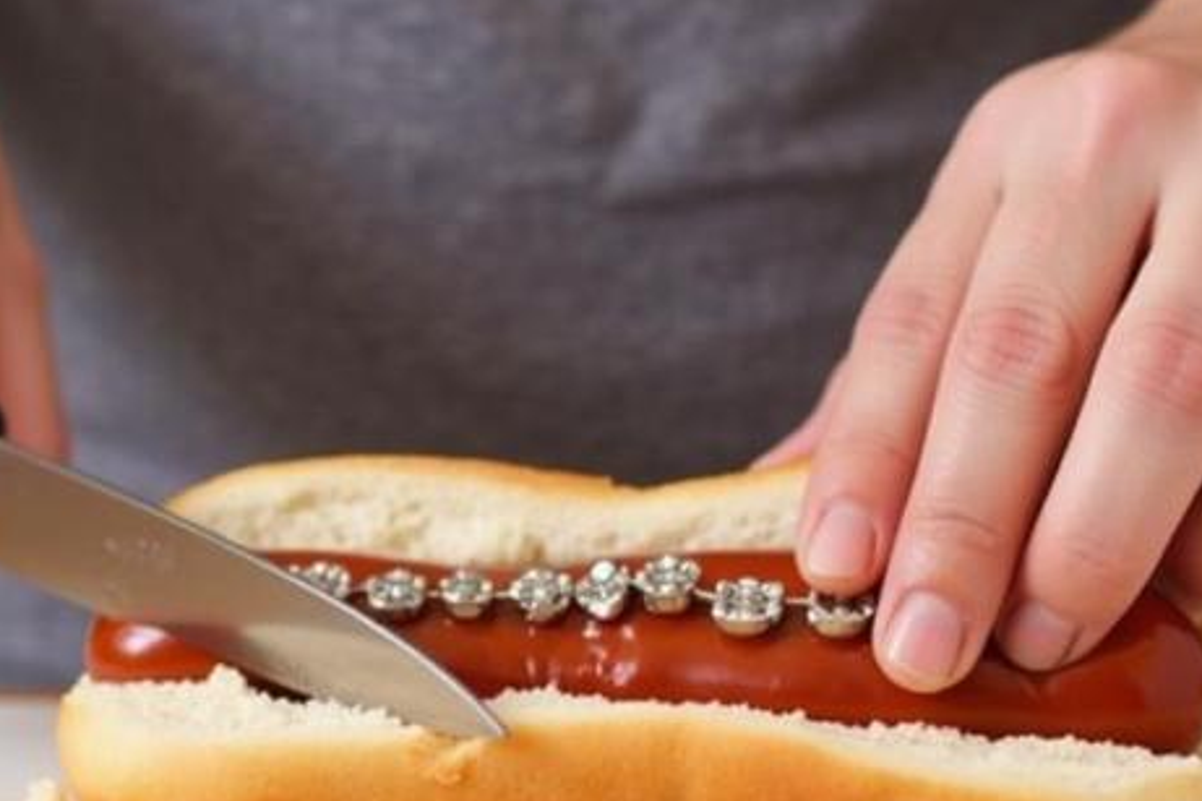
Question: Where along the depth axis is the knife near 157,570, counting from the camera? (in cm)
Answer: 72.1

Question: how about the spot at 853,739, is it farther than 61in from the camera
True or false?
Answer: False.

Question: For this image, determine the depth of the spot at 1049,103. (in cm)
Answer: 68.6

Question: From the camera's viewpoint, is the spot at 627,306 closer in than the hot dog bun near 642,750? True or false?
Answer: False.

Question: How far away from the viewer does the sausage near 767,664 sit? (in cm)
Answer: 68.4

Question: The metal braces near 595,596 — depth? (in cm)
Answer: 69.6

